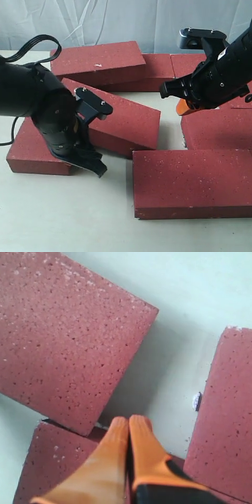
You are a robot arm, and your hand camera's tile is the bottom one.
Lining up with the tilted brick at [54, 336] — what's the left/right and up/down move for the gripper? Answer in inches.
2.2 inches to the left, 1.0 inches up.
Estimate the left/right move needed to align the gripper with the flat brick at [250, 410]. Answer in inches.
3.4 inches to the right.
How far is it, along the gripper's heading, from the fingertips to the flat brick at [250, 410]? Answer in inches.
2.4 inches.
